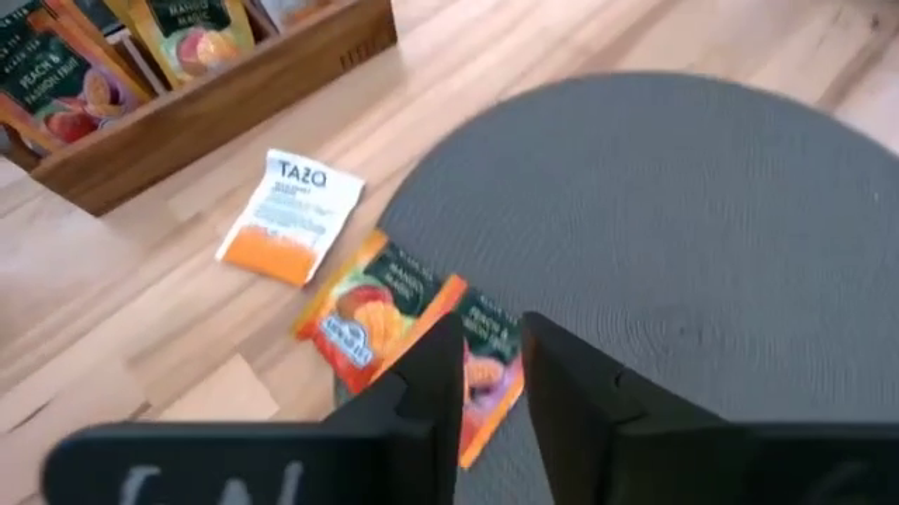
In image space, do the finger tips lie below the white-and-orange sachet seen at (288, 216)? yes
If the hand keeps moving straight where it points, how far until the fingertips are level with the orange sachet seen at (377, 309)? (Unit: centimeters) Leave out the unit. 13.0
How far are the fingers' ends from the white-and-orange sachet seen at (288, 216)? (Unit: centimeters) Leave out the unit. 21.0
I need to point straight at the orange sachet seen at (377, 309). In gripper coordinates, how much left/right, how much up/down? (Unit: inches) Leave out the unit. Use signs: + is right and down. -2.1, 2.3
